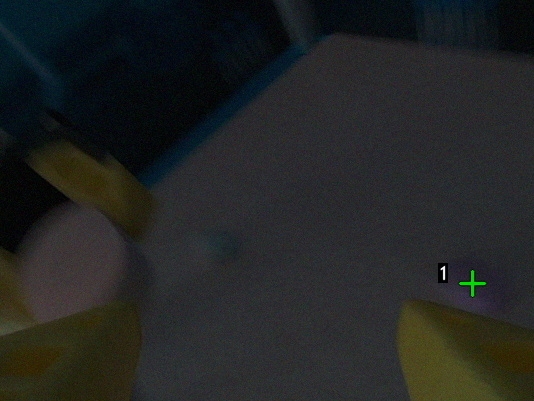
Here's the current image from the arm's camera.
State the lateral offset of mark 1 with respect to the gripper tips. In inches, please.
right: 7.9
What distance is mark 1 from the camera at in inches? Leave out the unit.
14.8
